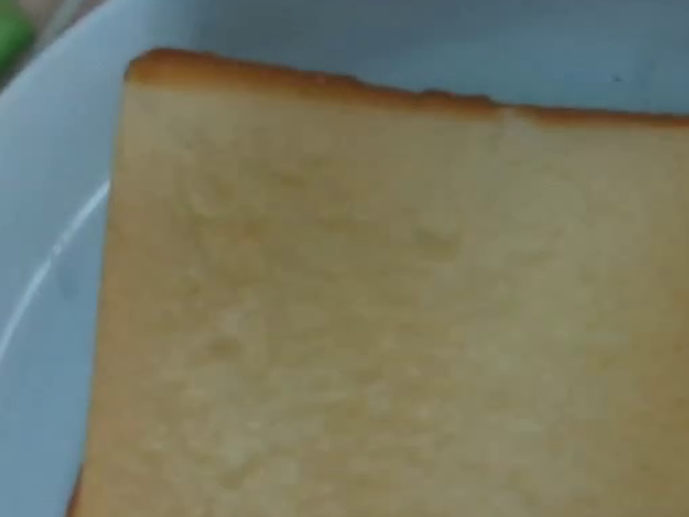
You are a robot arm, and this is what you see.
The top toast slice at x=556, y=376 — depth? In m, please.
0.128

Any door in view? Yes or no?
No.

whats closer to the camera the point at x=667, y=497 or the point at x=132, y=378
point at x=667, y=497

